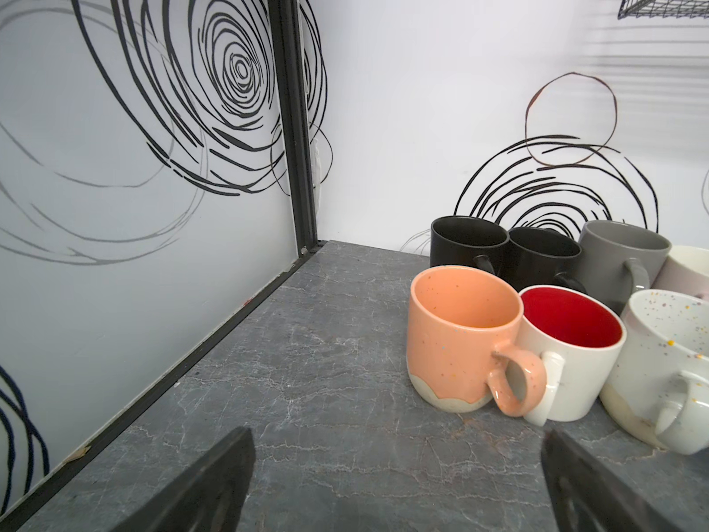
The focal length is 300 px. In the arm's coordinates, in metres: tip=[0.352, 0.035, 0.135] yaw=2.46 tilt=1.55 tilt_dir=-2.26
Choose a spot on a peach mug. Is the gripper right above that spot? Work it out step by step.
Peach mug: pixel (459, 340)
Going straight down, the gripper lands: below the image
Gap right in the image ≈ 0.048 m
Gap up in the image ≈ 0.104 m
Image right, in the arm's axes = (cos(yaw), sin(yaw)) = (cos(2.46), sin(2.46)) = (-0.777, 0.630)
Image up, in the arm's axes = (-sin(yaw), cos(yaw)) = (-0.630, -0.777)
Move = gap right · image right + gap up · image up = 0.048 · (-0.777, 0.630) + 0.104 · (-0.630, -0.777) = (-0.103, -0.051) m
Target = tip + move = (0.352, 0.035) + (-0.103, -0.051) = (0.249, -0.016) m
Length of the move = √((-0.103)² + (-0.051)²) = 0.115 m
Lined up (within 0.02 m)? 0.115 ≥ 0.02, so no
